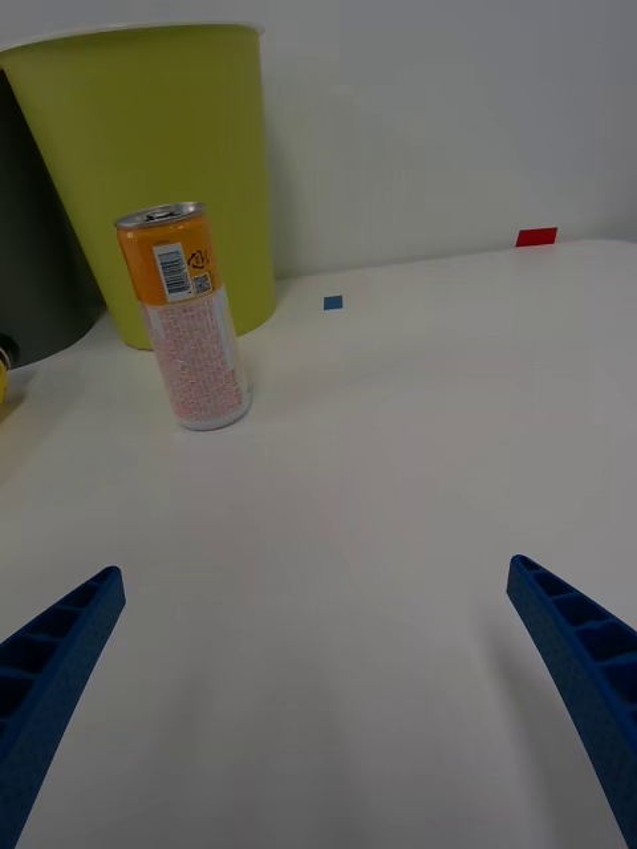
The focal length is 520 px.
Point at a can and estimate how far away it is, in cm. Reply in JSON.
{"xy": [173, 269], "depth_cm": 28.3}
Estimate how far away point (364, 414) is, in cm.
33.7
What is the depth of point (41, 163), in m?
0.46
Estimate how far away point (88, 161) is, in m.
0.37
